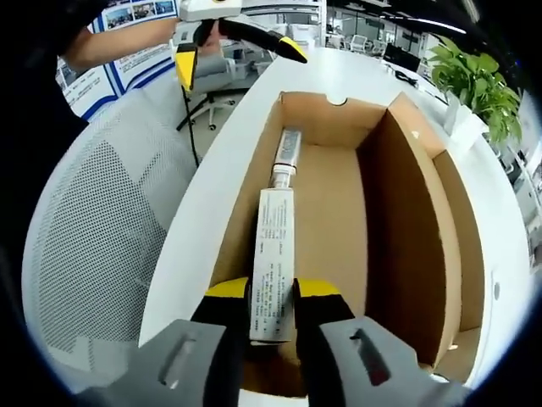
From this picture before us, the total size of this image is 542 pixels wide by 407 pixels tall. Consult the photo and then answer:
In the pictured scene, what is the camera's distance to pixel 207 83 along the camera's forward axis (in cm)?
143.1

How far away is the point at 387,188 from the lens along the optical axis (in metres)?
0.182

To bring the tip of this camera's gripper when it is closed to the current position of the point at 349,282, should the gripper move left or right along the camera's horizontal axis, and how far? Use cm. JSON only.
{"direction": "right", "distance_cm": 6.8}

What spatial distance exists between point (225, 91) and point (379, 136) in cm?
239.0

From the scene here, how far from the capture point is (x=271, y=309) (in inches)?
3.76

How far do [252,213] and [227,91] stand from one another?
245.2 centimetres

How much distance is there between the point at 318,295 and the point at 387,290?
0.365ft

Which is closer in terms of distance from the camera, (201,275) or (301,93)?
(201,275)

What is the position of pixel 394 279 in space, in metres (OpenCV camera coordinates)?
(0.119, 0.077, 0.132)

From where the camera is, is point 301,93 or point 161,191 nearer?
point 301,93

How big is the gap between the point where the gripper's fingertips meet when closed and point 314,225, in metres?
0.082

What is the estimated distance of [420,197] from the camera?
0.393 feet

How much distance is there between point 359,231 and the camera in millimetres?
188

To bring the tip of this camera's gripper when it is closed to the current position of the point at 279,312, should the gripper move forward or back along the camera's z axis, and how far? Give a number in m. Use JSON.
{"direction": "back", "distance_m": 0.033}

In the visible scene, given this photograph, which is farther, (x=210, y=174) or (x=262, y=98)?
(x=262, y=98)

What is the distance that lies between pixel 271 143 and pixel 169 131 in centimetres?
16.1

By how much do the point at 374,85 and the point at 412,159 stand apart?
0.553m

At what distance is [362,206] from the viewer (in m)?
0.205

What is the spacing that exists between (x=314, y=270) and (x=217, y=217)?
12.9cm

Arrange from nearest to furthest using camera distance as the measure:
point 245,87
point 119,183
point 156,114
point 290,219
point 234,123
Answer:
1. point 290,219
2. point 119,183
3. point 156,114
4. point 234,123
5. point 245,87

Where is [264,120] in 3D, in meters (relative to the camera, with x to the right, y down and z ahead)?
(-0.014, -0.155, 0.323)

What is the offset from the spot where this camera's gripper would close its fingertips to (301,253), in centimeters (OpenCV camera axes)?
(2.0, 0.0, 5.2)

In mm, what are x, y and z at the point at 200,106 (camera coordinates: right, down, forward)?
(-865, -1142, 1821)

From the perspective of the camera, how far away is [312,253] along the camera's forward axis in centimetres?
17.8

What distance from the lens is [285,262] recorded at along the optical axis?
11.3 centimetres

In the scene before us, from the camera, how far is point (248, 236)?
5.56 inches

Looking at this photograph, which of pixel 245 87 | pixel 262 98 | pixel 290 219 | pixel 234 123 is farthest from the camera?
pixel 245 87
